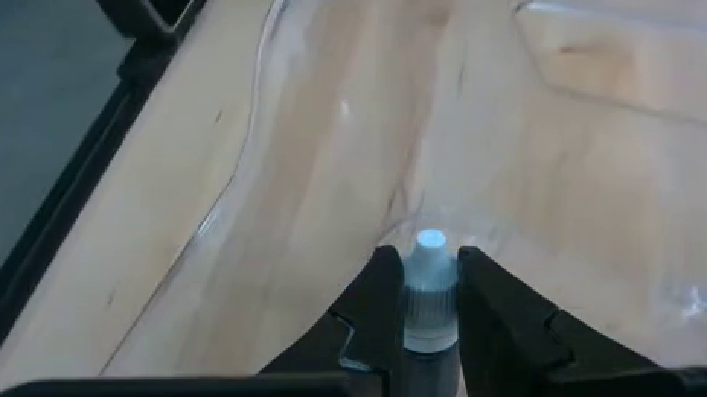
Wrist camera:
Q1. What depth would a depth sensor at the camera report for the spot at (31, 148)?
A1. 143.1 centimeters

Q2. Where in the image do you see a pale cap, and how far from the camera (in centimetres)? Not visible? Then just say "None".
A2. (430, 285), 9.5 centimeters

Q3. distance from camera to the spot at (666, 276)?
A3. 16.7 centimeters

